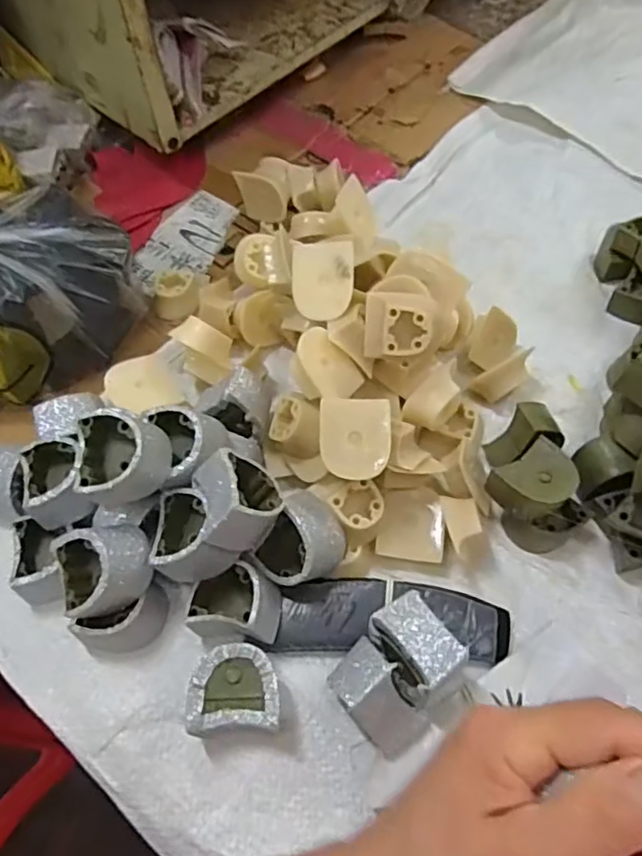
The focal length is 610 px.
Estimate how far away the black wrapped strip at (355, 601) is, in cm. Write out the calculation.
Edges: (279, 612), (510, 628)
Real size ≈ 14.0 cm
Size in pixels = √((510 − 279)² + (628 − 612)²) = 232 px
Depth = focal length × real size ÷ size in pixels = 610 × 14.0 ÷ 232 = 36.8 cm
